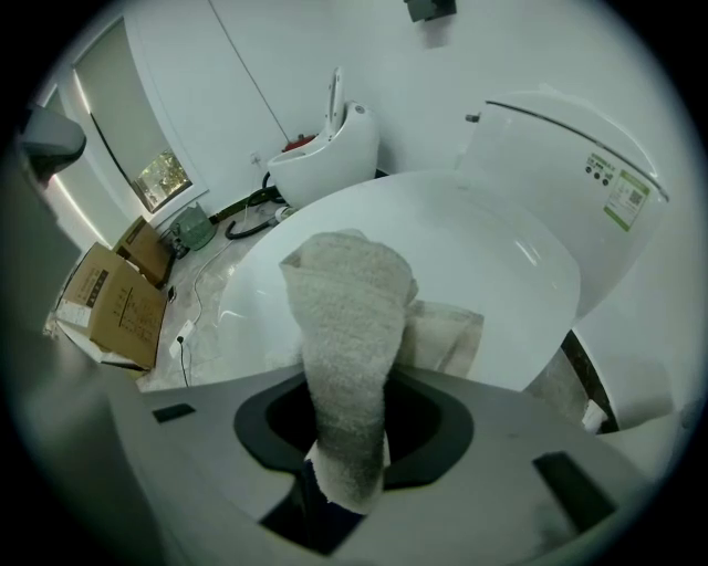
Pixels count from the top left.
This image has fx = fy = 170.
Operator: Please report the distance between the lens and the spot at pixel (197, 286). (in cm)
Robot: 90.8
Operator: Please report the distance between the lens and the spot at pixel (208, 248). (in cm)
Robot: 118.8
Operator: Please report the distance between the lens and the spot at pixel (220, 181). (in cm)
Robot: 124.4
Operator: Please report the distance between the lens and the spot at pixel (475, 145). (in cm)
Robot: 26.6
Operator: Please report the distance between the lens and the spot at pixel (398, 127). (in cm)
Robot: 82.6
